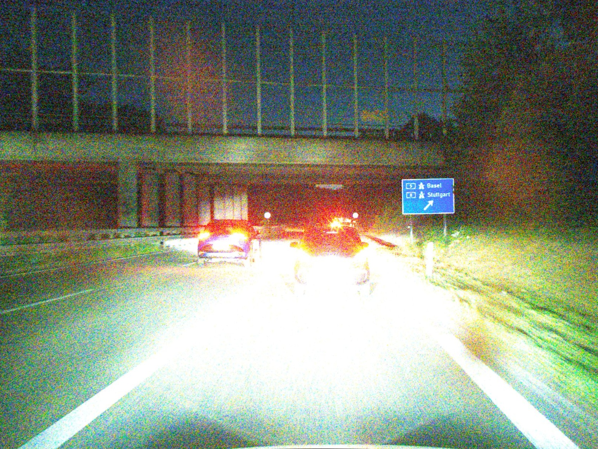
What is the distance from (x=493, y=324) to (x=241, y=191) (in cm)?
6599

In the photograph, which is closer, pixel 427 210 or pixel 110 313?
pixel 110 313

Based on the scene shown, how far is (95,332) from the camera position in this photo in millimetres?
8297

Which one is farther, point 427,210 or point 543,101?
point 427,210

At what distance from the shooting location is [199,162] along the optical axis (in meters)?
36.5

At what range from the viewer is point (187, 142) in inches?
1332

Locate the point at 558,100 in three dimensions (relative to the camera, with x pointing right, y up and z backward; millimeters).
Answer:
(9043, 4106, -20719)

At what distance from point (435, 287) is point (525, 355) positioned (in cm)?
583

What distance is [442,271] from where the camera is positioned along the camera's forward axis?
717 inches

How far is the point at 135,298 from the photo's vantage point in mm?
12087

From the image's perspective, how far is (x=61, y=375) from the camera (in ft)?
19.7

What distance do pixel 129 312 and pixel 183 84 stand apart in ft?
85.5

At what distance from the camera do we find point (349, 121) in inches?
1442

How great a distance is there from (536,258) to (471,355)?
1238 cm

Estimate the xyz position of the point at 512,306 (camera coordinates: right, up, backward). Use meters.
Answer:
(3.80, -1.39, -10.61)

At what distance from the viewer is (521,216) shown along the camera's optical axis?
23850mm

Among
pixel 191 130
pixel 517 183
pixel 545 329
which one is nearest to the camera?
pixel 545 329

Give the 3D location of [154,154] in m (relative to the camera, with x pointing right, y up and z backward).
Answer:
(-7.94, 3.66, -33.40)

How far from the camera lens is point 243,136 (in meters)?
34.9

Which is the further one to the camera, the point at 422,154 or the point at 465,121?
the point at 422,154

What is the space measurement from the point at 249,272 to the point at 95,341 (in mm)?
10907

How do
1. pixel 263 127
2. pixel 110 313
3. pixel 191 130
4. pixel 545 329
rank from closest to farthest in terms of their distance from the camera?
pixel 545 329 < pixel 110 313 < pixel 191 130 < pixel 263 127

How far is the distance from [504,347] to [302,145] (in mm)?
28948
